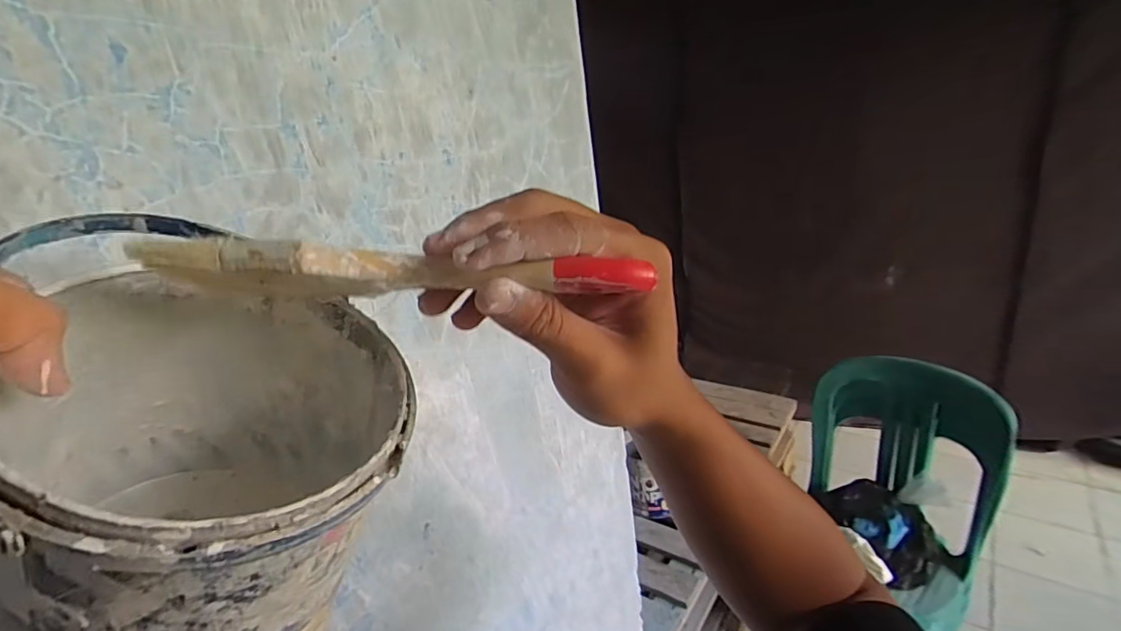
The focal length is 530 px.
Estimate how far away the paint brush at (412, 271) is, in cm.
21.0
